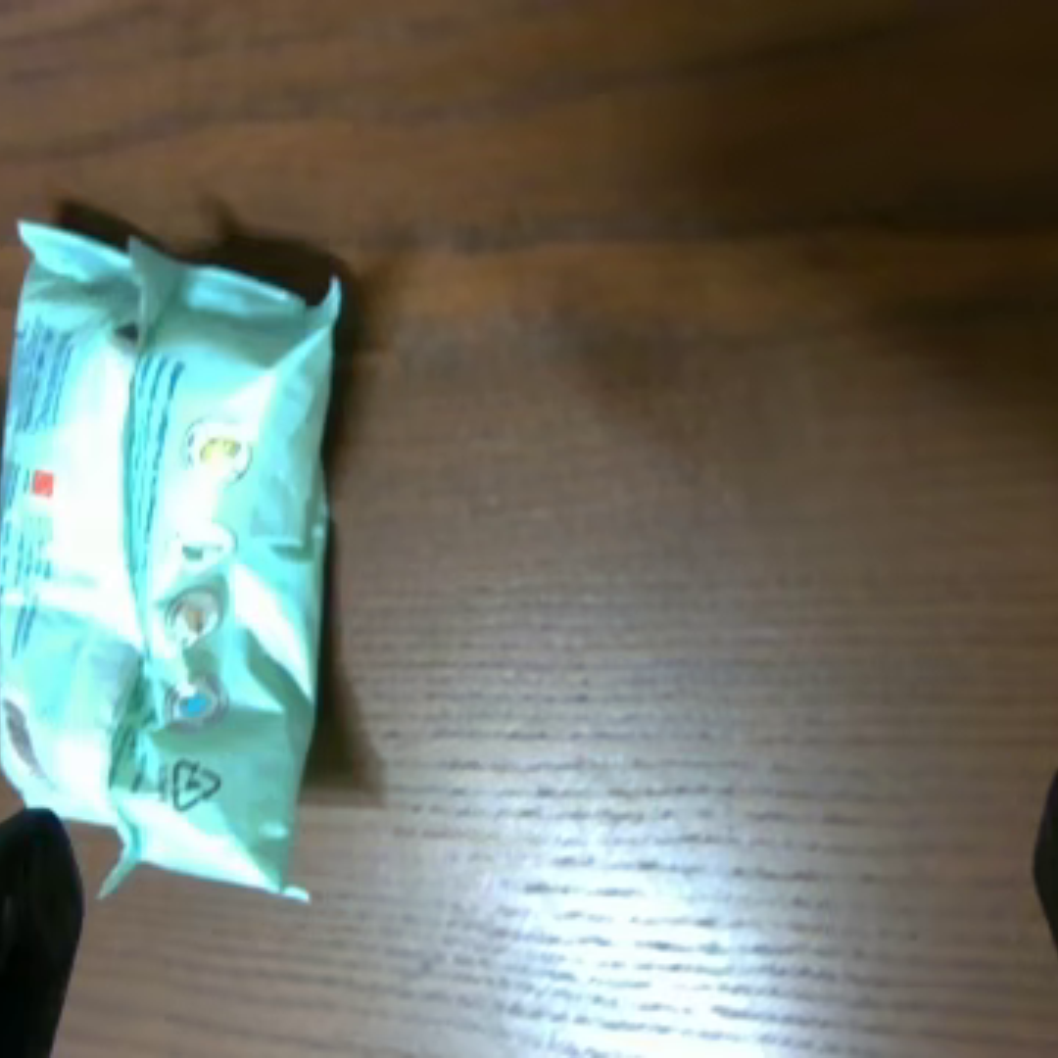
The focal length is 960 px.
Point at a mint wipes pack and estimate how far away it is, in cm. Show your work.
Pixel: (160, 574)
Edge pixels: (137, 861), (181, 264)
Apparent size = sqrt((181 - 137)^2 + (861 - 264)^2) = 599 px
Actual size ≈ 12.1 cm
Depth = focal length * actual size / apparent size = 960 * 12.1 / 599 = 19.4 cm
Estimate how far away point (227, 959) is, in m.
0.218
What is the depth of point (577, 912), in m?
0.195
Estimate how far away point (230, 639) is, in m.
0.187
